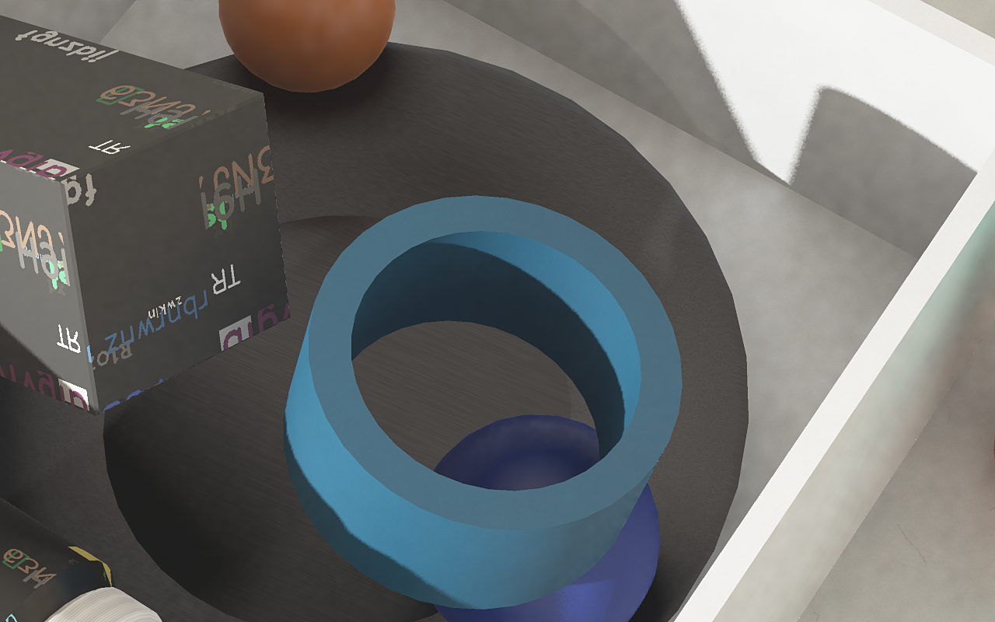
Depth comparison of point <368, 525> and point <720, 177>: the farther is point <720, 177>.
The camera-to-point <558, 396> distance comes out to 902 millimetres.
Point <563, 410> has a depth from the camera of 900 millimetres.
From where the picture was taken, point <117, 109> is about 789 millimetres away.
